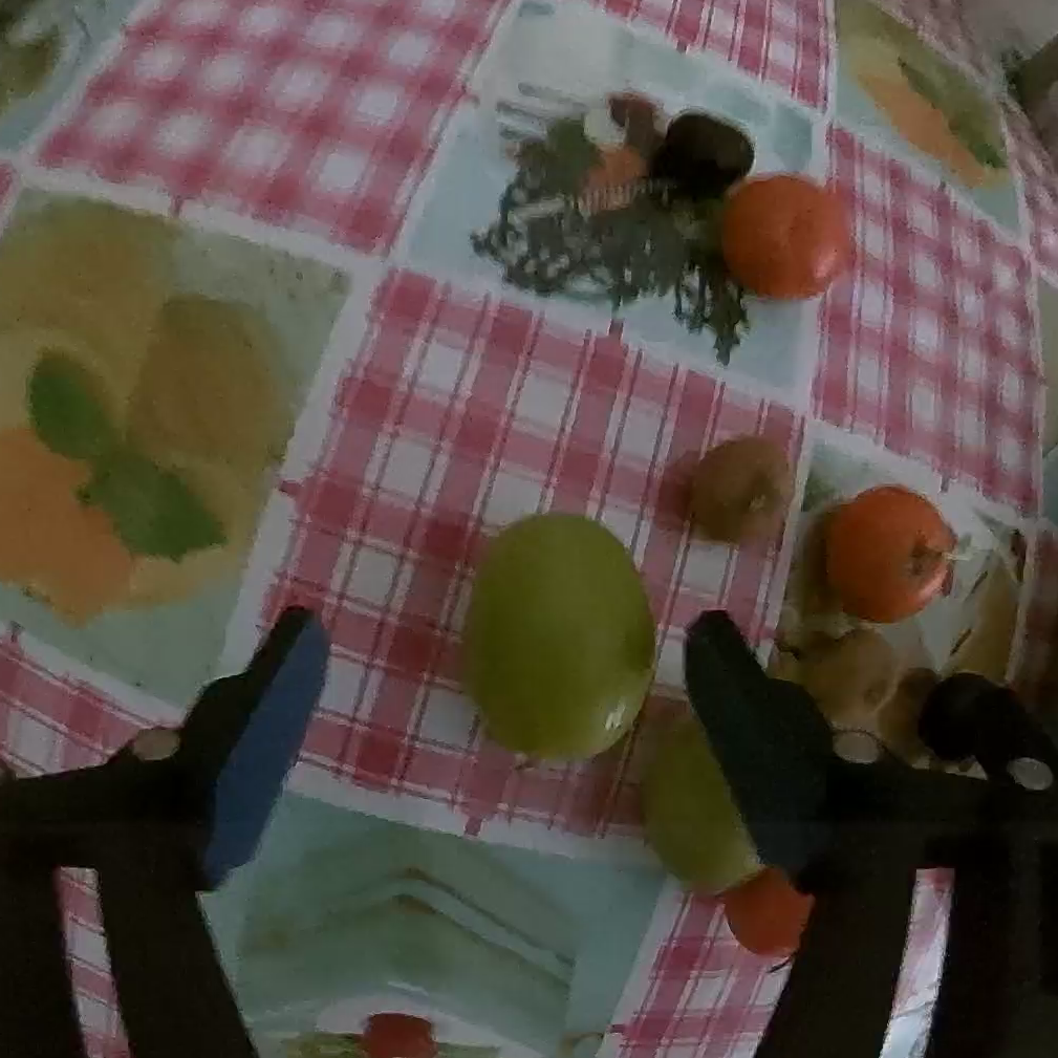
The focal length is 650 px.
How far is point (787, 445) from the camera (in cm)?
16.7
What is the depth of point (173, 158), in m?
0.154
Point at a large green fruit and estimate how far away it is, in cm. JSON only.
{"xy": [556, 637], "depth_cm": 11.4}
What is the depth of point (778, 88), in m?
0.196
